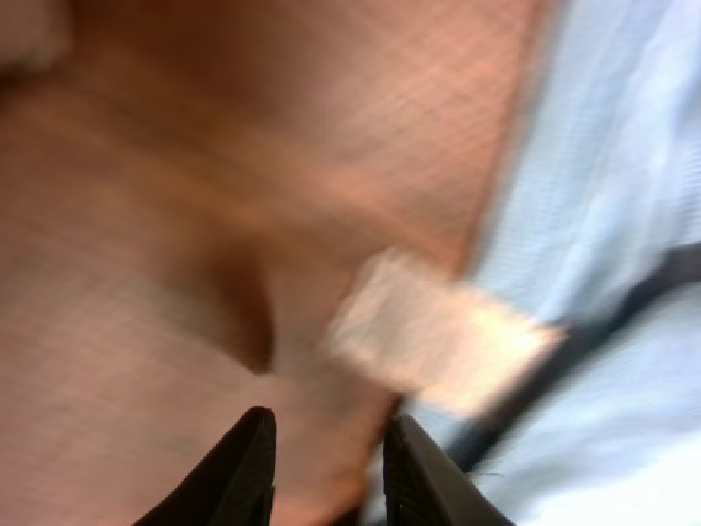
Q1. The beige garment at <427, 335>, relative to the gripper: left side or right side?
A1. Right

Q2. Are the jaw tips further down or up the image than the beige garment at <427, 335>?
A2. Down

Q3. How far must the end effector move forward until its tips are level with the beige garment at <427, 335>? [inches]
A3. 0.8 in

